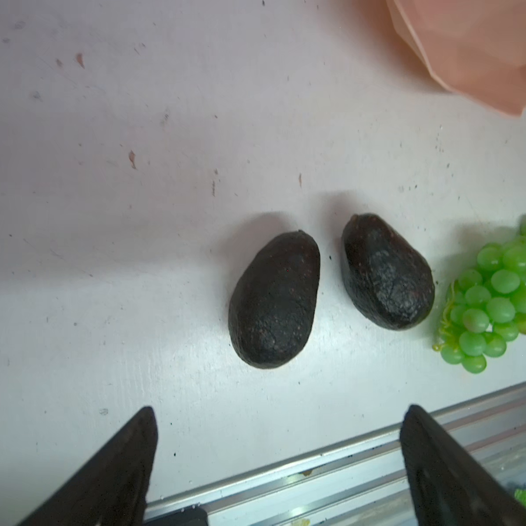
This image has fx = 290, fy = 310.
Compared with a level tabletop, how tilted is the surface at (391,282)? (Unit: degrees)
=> 14
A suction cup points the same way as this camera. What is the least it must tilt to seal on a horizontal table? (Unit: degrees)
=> 14
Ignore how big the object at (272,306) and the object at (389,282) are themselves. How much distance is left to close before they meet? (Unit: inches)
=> 1.0
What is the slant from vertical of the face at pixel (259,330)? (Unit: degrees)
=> 73
